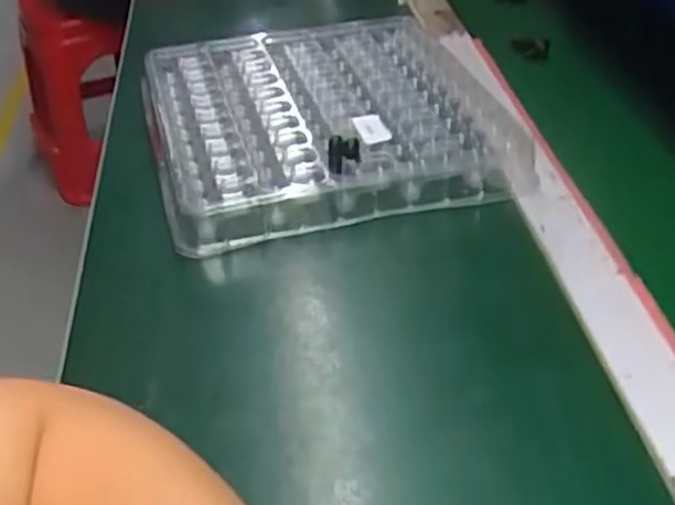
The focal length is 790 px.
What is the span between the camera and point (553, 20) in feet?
3.525

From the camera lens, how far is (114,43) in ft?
4.456

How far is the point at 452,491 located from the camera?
1.245 feet

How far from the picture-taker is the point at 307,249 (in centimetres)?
52.3

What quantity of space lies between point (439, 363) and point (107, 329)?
0.691ft

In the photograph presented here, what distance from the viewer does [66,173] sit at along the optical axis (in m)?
1.632

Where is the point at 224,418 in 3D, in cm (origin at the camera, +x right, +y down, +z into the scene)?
(-6.0, 8.8, 41.5)

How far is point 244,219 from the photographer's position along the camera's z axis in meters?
0.512

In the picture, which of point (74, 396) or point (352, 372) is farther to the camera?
point (352, 372)

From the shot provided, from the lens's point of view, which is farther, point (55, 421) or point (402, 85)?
point (402, 85)

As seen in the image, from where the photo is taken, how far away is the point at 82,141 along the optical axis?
1564mm

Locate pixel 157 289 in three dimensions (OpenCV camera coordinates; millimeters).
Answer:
(-115, 24, 500)

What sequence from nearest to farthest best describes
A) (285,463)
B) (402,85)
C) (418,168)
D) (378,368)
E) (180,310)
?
1. (285,463)
2. (378,368)
3. (180,310)
4. (418,168)
5. (402,85)

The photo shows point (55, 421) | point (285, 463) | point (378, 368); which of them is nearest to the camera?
point (55, 421)

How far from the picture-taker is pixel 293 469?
38.9 cm

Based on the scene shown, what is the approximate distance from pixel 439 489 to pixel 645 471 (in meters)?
0.096

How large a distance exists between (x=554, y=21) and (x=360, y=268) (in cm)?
71.5

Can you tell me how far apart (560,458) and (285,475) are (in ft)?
0.440

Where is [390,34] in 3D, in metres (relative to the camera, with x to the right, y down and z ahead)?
(0.048, -0.196, 0.706)

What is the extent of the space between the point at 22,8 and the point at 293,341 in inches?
50.33

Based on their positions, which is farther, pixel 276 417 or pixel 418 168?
pixel 418 168

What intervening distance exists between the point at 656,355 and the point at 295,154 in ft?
0.879

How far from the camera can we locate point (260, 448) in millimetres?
399
